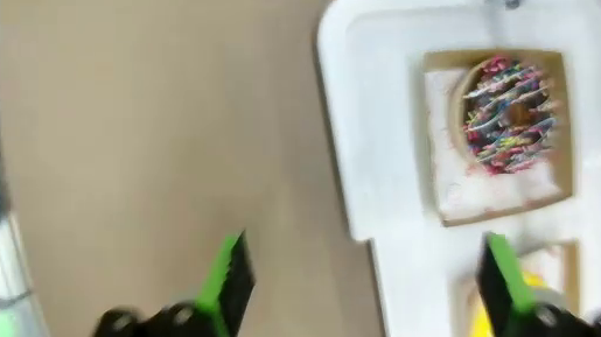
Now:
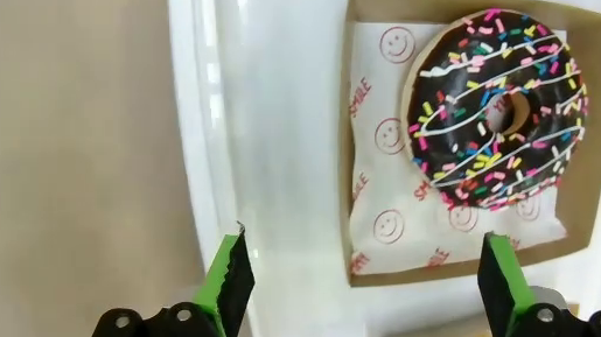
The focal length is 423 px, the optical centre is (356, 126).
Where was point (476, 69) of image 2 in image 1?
[493, 90]
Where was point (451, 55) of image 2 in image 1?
[478, 85]
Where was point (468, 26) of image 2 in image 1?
[484, 68]
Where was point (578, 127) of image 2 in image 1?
[551, 118]
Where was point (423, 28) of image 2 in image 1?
[457, 72]
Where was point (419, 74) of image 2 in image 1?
[462, 97]
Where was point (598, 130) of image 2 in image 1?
[563, 117]
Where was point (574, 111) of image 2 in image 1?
[548, 109]
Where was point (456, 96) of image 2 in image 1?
[484, 106]
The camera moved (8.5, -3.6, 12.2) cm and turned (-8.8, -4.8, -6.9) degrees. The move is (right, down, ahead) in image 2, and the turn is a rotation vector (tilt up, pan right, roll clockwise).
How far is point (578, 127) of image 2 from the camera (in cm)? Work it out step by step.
Match in image 1: (551, 118)
Lens distortion: too large to triangulate
Depth by eye ≈ 18.4 cm
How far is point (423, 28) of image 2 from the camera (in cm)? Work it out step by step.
Match in image 1: (457, 72)
Lens distortion: small
Without the rotation = (457, 72) rotated by (8.8, 4.8, 6.9) degrees = (509, 18)
Shift in x = 509 - 423 = 86 px
Pixels from centre = 509 - 356 = 153 px
Depth = (focal length · move right - pixels from centre · move ahead) / shift = (423 · 8.5 - 153 · 12.2) / 86 = (3595.5 - 1866.6) / 86 = 1728.9 / 86 = 20.1 cm
